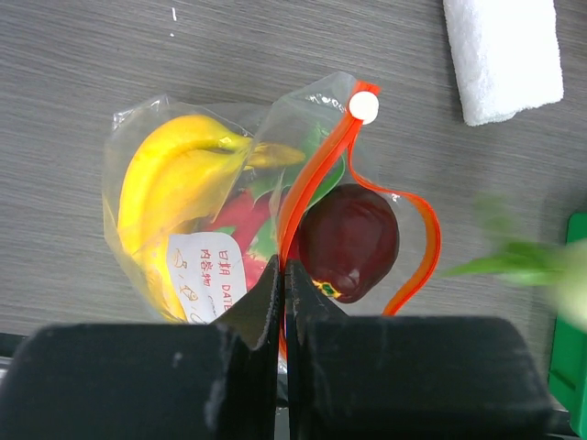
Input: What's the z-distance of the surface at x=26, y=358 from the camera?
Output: about 3.2 centimeters
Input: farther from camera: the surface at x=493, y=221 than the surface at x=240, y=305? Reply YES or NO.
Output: YES
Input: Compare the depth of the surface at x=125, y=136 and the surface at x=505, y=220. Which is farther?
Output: the surface at x=505, y=220
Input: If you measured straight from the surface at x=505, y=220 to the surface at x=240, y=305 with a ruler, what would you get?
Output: about 37.8 centimeters
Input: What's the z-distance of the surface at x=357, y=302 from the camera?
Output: about 38.8 centimeters
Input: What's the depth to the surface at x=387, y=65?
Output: about 34.4 centimeters
